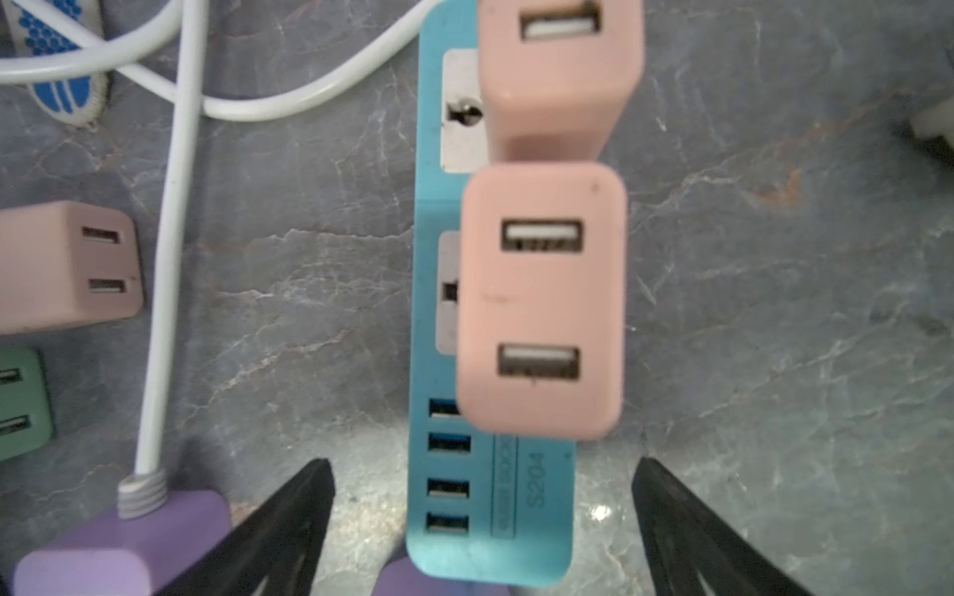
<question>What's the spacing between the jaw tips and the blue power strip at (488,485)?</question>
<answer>0.2 in in a straight line.</answer>
